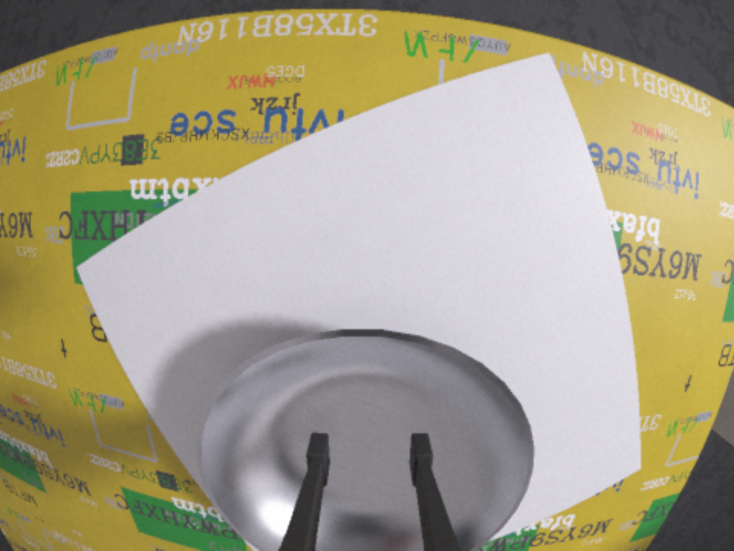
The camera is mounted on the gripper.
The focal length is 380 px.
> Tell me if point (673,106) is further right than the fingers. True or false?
True.
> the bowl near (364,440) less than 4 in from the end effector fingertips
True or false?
True.
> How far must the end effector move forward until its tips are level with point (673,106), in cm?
4.2 cm.
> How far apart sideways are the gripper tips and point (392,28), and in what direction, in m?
0.011 m to the right.
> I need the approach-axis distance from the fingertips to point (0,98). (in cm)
4.7 cm.
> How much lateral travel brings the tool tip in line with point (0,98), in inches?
10.2 in to the left.
